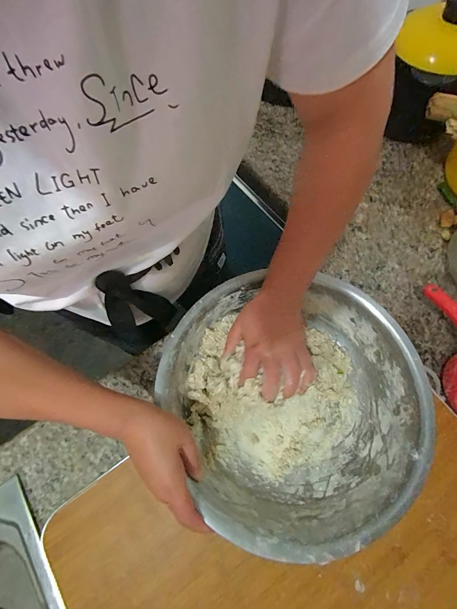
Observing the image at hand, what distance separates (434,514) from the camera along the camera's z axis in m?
0.404

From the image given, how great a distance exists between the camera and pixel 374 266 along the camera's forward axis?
0.553 meters

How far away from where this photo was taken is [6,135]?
149 millimetres

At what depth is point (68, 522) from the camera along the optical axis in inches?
16.18

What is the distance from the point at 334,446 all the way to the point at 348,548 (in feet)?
0.435

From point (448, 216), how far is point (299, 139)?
36.7 centimetres

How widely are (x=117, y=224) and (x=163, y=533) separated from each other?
16.89 inches

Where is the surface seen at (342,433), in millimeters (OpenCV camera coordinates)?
(175, 198, 432)

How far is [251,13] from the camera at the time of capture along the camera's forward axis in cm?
16.6

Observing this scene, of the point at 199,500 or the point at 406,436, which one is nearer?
the point at 199,500

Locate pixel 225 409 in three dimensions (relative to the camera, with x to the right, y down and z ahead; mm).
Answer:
(-4, 150, 404)

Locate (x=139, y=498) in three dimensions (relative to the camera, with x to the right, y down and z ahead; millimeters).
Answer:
(-133, 288, 419)

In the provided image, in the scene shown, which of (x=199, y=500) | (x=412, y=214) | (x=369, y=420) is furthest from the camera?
(x=412, y=214)

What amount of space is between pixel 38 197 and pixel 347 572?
1.786 ft

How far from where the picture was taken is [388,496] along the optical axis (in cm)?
33.7

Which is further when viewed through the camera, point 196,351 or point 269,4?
point 196,351

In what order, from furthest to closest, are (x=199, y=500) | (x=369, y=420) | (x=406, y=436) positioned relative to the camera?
1. (x=369, y=420)
2. (x=406, y=436)
3. (x=199, y=500)

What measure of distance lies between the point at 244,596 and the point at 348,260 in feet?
1.812

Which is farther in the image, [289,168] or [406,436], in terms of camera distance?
[289,168]

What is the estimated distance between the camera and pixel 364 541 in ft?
1.018

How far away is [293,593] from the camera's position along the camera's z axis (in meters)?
0.372

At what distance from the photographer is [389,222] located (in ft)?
1.951

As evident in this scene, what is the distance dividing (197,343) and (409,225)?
508 mm
